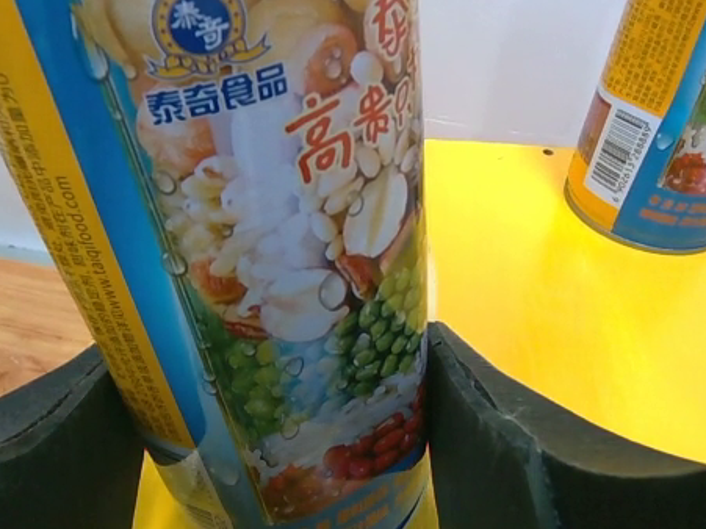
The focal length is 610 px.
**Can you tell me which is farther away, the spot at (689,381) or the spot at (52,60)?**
the spot at (689,381)

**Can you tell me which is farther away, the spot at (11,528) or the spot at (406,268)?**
the spot at (406,268)

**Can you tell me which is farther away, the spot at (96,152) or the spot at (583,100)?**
the spot at (583,100)

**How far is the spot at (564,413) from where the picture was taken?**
92 millimeters

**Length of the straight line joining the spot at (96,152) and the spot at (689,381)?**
188 millimeters

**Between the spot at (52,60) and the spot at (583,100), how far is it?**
494 millimeters

